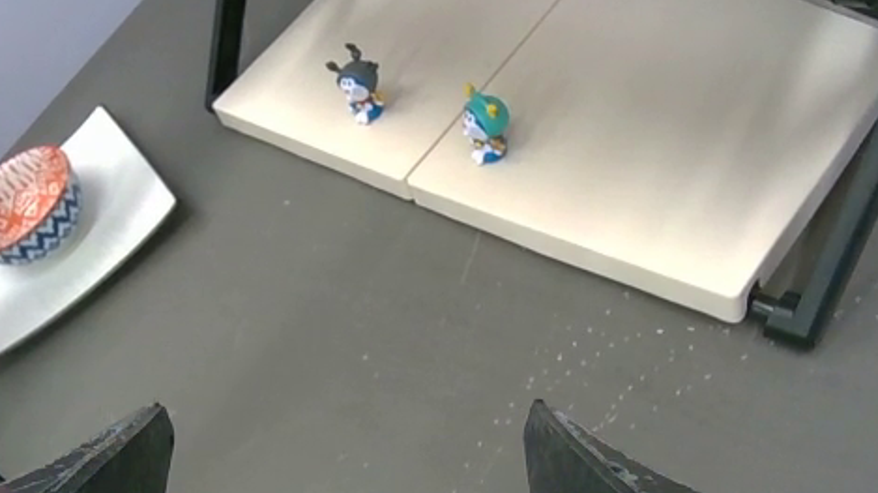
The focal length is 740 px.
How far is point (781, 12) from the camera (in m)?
0.455
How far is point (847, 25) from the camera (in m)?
0.430
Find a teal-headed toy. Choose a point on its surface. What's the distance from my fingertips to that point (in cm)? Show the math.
Where the fingertips would meet: at (346, 421), depth ≈ 14.9 cm
Teal-headed toy: at (487, 117), depth ≈ 44.8 cm
Forward = object depth − fingertip depth = 44.8 − 14.9 = 29.9 cm
Right of the fingertips ≈ 7.9 cm
Down from the fingertips ≈ -14.5 cm
Straight-line distance = √(forward² + right² + down²) = √(29.9² + 7.9² + (-14.5)²) = 34.2 cm
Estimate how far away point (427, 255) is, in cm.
49.3
